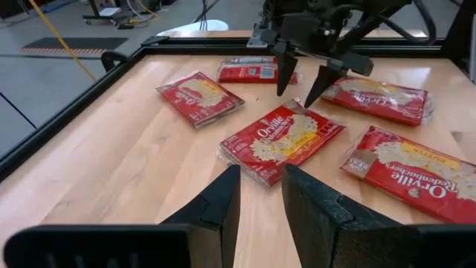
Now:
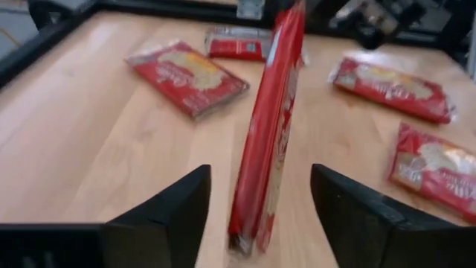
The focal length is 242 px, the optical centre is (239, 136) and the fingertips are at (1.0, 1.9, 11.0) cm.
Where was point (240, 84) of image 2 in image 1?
[236, 101]
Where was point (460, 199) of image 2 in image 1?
[401, 186]
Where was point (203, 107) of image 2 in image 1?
[203, 119]
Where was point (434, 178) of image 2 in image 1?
[382, 169]
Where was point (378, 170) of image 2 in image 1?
[336, 164]
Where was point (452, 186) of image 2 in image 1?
[397, 176]
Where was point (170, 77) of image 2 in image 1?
[185, 99]
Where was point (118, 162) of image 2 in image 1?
[140, 157]
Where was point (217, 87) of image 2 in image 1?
[217, 104]
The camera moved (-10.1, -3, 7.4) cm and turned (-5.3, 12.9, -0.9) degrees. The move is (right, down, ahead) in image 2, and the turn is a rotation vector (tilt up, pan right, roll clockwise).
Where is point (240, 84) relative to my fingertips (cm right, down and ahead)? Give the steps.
Same point in image 1: (236, 101)
Lens distortion: small
Corrected for the turn = (236, 101) rotated by (5.3, -12.9, 0.9) degrees = (181, 76)
Parallax in x = 181 - 240 = -59 px
Pixels from centre = 181 - 239 = -58 px
Depth = (focal length × move right - pixels from centre × move ahead) / parallax = (242 × (-10.1) - (-58) × 7.4) / (-59) = (-2444.2 - (-429.2)) / (-59) = -2015 / (-59) = 34.2 cm
Right of the camera = (x - centre x) × depth / focal length = (240 - 239) × 34.2 / 242 = 0.1 cm
Down from the camera = (y - centre y) × depth / focal length = (84 - 136) × 34.2 / 242 = -7.3 cm
Offset = (right, down, depth) - fingertips = (0.1, -7.3, 34.2) - (1.0, 1.9, 11.0) = (-0.9, -9.2, 23.2) cm
If I closed now, would that point be between the fingertips? no
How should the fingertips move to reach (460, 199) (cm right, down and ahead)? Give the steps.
Same point in image 1: (401, 186)
Lens distortion: small
Corrected for the turn = (401, 186) rotated by (5.3, -12.9, 0.9) degrees = (329, 161)
Parallax in x = 329 - 460 = -131 px
Pixels from centre = 329 - 239 = 90 px
Depth = (focal length × move right - pixels from centre × move ahead) / parallax = (242 × (-10.1) - 90 × 7.4) / (-131) = (-2444.2 - 666) / (-131) = -3110.2 / (-131) = 23.7 cm
Right of the camera ≈ 21.9 cm
Down from the camera ≈ 6.2 cm
Offset = (right, down, depth) - fingertips = (21.9, 6.2, 23.7) - (1.0, 1.9, 11.0) = (20.9, 4.3, 12.7) cm
If I closed now, would that point be between the fingertips? no
